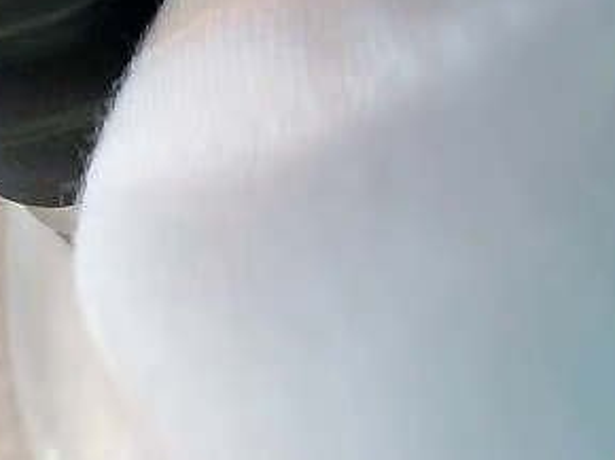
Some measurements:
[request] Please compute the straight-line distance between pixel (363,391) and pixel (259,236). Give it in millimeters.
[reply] 22mm
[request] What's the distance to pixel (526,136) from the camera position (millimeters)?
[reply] 79mm
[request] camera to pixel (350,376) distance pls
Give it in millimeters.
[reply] 83mm
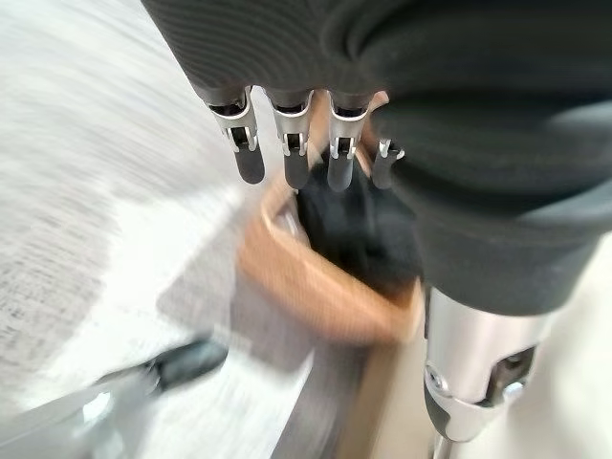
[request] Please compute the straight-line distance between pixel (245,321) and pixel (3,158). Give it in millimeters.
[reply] 482mm
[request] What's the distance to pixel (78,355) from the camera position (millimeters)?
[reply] 452mm
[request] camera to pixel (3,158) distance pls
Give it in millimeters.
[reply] 482mm
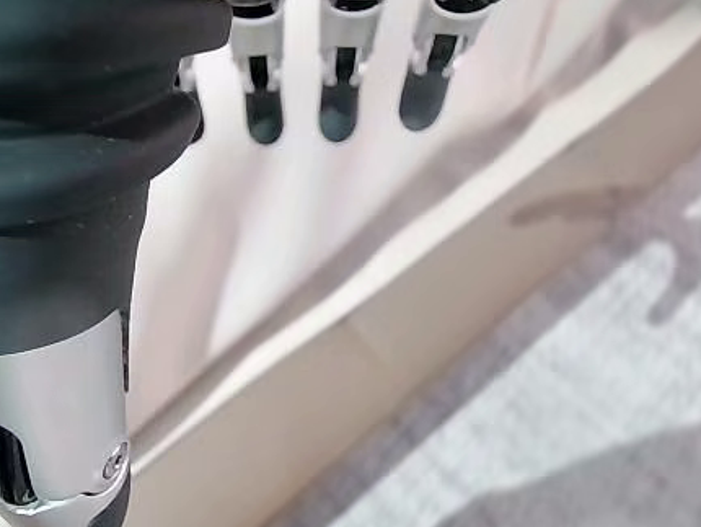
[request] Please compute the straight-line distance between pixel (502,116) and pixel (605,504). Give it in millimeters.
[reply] 416mm
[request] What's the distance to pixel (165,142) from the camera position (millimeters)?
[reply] 63mm
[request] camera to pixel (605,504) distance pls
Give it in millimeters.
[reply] 569mm
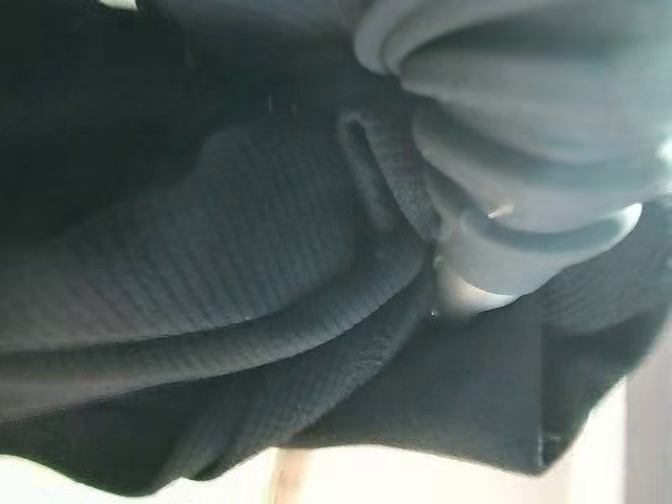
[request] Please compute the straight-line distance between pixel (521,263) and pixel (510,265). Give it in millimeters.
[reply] 2mm
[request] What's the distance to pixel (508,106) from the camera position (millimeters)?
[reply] 47mm
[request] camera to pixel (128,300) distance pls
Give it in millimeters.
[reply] 59mm
